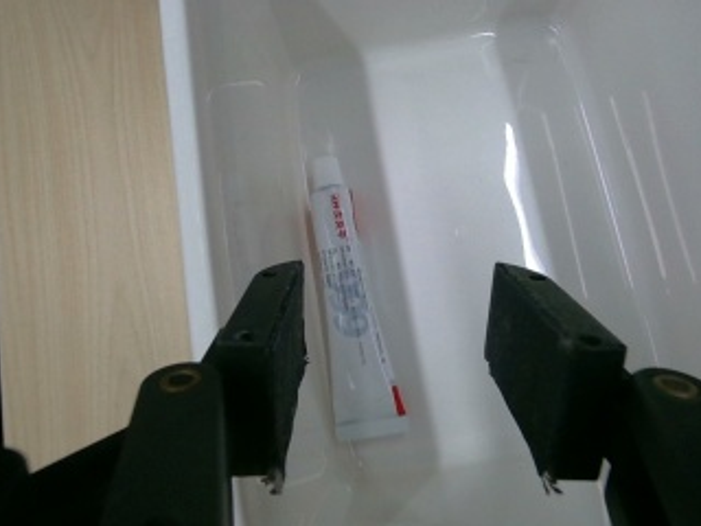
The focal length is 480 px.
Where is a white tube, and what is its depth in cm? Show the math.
Position in the image: (364, 389)
Opposite edges: (344, 187), (372, 438)
Span in pixels = sqrt((372 - 344)^2 + (438 - 187)^2) = 253 px
Real span ≈ 11.9 cm
Depth = focal length * real span / span in pixels = 480 * 11.9 / 253 = 22.6 cm
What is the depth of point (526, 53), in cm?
25.6
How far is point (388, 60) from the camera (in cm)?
26.0
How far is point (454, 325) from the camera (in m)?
0.23
